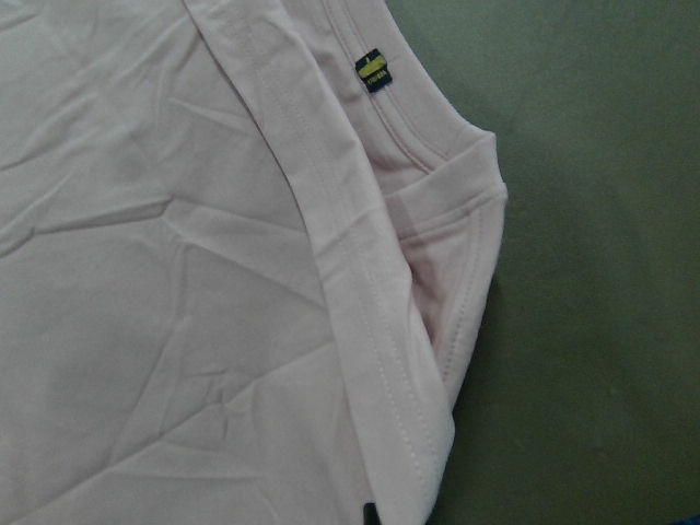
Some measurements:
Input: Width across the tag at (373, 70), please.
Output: around 0.5 inches
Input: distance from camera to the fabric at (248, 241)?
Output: around 8.9 inches
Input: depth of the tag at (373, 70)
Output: around 8.5 inches
